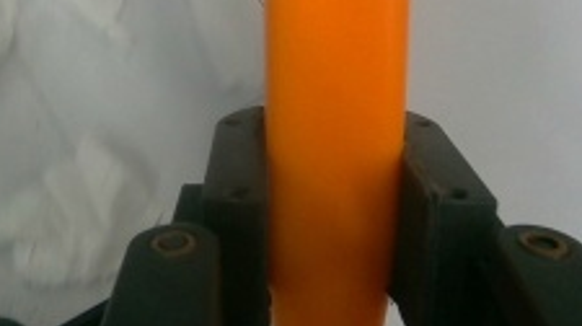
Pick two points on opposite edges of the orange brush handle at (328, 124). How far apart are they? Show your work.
Real span ≈ 2.1 cm
Endpoints: (267, 124), (402, 124)
Span in pixels = 402 − 267 = 135 px
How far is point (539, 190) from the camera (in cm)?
18.8
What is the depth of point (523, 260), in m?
0.068
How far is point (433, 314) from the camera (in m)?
0.078
